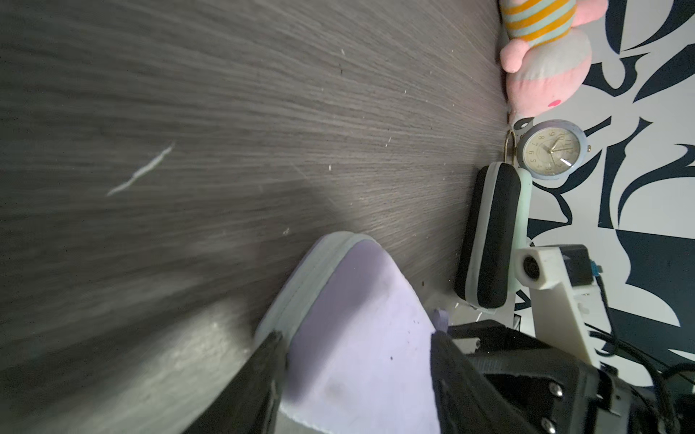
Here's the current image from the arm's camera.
How far into the scene is the round pale-blue clock at pixel (551, 150), counting from the camera? about 37.8 cm
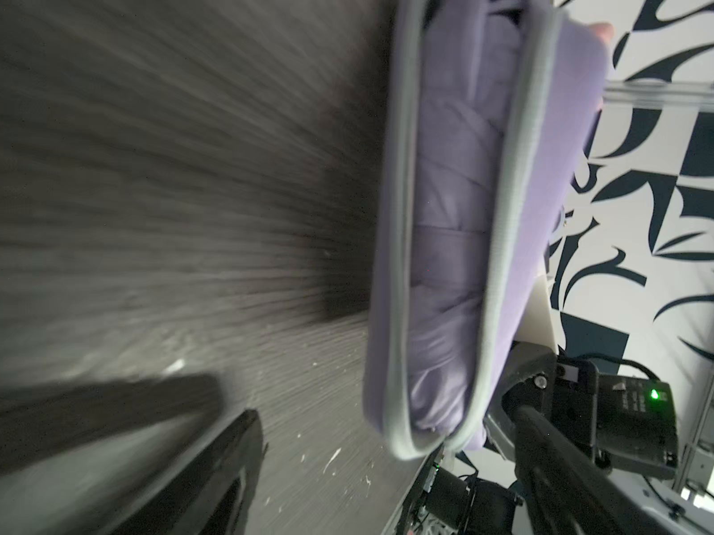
How far into the scene is the lilac umbrella at pixel (452, 232), counting from the camera? about 8.5 cm
